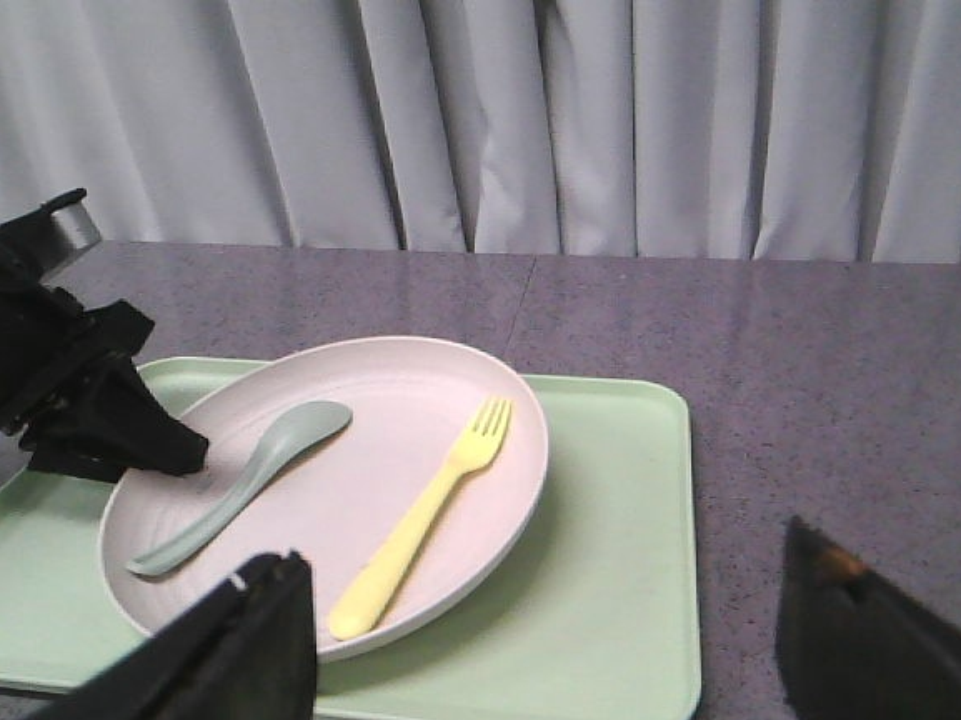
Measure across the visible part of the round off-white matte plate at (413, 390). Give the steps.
Real span ~ 23.0 cm
Edges: (119, 608), (535, 400)
Apparent span = sqrt((535 - 119)**2 + (608 - 400)**2) = 465 px
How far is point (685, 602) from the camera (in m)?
0.379
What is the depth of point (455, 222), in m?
0.769
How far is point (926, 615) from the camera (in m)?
0.089
